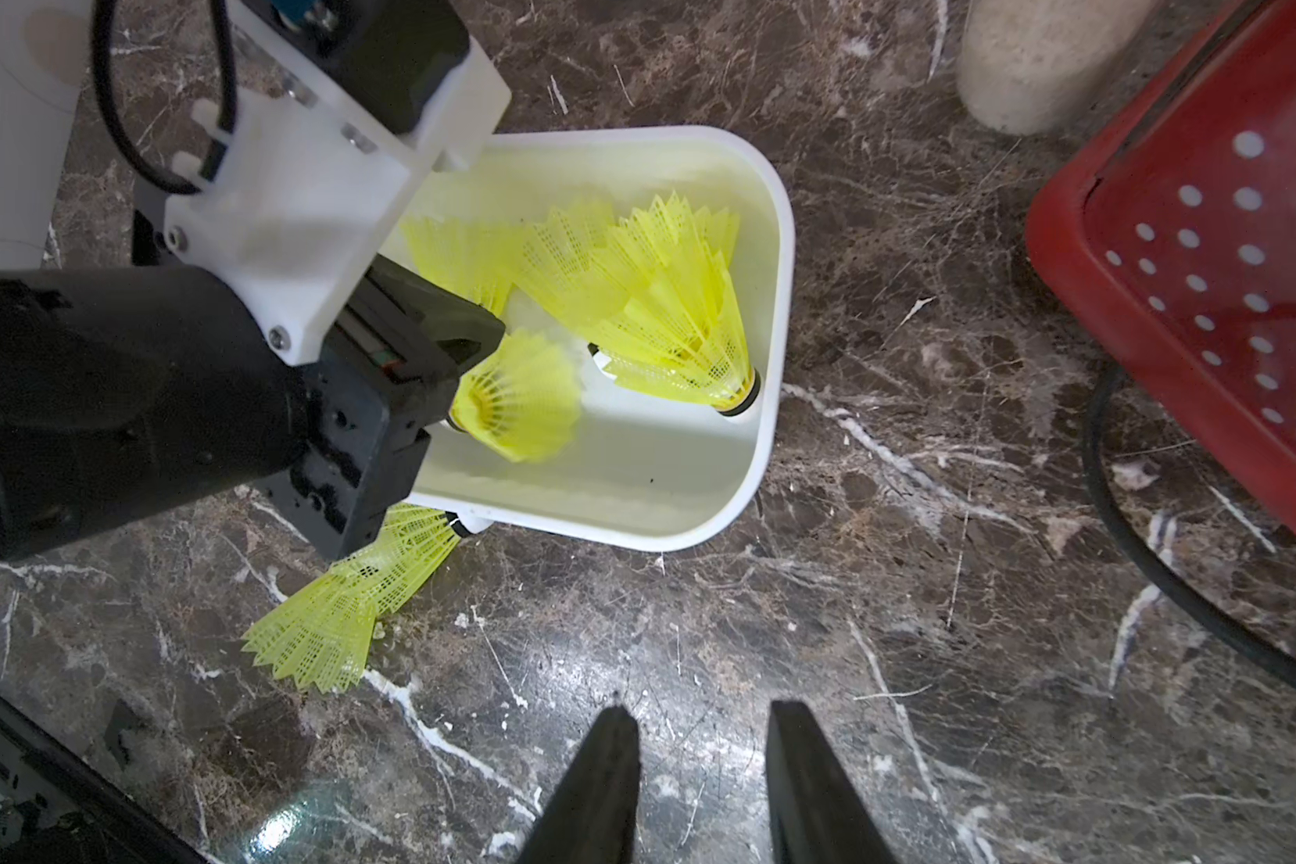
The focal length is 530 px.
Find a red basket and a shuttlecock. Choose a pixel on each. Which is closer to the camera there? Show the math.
Red basket: pixel (1245, 233), depth ~ 13.6 cm
Shuttlecock: pixel (515, 409), depth ~ 28.1 cm
Compare the depths: 13.6 < 28.1
Answer: red basket
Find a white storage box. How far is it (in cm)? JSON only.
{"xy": [656, 475], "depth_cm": 27.9}
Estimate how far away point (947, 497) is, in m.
0.24
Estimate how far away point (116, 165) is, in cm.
42.9
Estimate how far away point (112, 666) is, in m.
0.40
